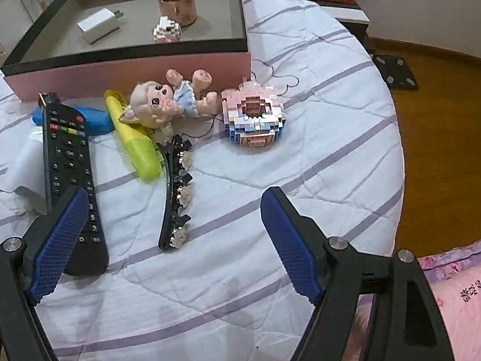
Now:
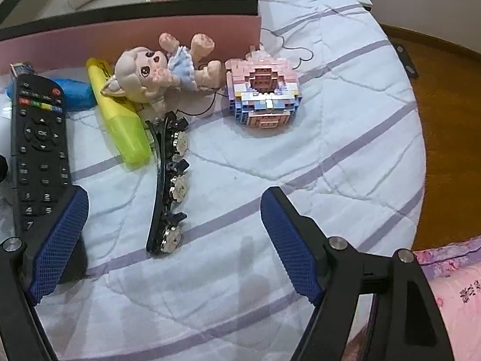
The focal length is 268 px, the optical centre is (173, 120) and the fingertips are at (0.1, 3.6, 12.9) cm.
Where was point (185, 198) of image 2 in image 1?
[190, 204]
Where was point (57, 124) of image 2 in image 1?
[82, 146]
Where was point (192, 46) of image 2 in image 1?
[193, 80]
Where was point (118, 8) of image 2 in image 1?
[130, 48]
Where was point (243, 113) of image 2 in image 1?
[236, 135]
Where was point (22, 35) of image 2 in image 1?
[46, 68]
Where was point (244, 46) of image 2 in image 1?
[237, 78]
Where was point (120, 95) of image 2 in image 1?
[135, 122]
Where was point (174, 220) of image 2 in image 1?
[181, 221]
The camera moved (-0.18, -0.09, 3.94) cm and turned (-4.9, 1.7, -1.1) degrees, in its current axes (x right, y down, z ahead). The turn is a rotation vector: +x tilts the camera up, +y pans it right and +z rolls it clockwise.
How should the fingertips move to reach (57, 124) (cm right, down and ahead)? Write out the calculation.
Match in image 1: (82, 146)
Lens distortion: too large to triangulate
Depth ≈ 18.2 cm
Right of the camera ≈ -8.4 cm
Down from the camera ≈ 0.3 cm
From the fingertips = (right, down, depth) − fingertips = (-8.4, 0.3, 18.2) − (0.1, 3.6, 12.9) = (-8.5, -3.3, 5.3) cm
Between the fingers? no
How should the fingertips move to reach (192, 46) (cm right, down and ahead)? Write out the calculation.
Match in image 1: (193, 80)
Lens distortion: too large to triangulate
Depth ≈ 17.5 cm
Right of the camera = (x − centre x) × depth / focal length = (192 − 173) × 17.5 / 268 = 1.2 cm
Down from the camera = (y − centre y) × depth / focal length = (46 − 120) × 17.5 / 268 = -4.8 cm
From the fingertips = (right, down, depth) − fingertips = (1.2, -4.8, 17.5) − (0.1, 3.6, 12.9) = (1.1, -8.4, 4.6) cm
Between the fingers? no
